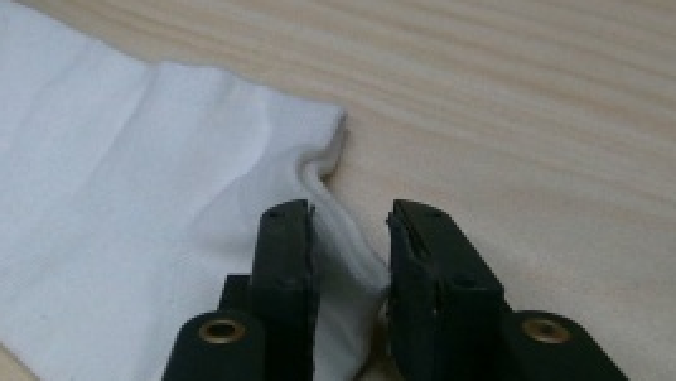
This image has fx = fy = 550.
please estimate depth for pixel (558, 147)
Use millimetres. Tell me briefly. The depth of pixel (558, 147) is 133 mm.
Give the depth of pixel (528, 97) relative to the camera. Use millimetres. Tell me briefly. The z-distance from the camera to pixel (528, 97) is 140 mm.
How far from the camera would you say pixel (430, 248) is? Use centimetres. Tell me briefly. Pixel (430, 248) lies at roughly 8.1 cm from the camera.
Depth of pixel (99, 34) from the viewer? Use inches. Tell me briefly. Seen from the camera, pixel (99, 34) lies at a depth of 6.4 in.
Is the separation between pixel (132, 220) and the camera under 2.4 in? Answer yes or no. no
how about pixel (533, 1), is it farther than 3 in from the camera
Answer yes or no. yes
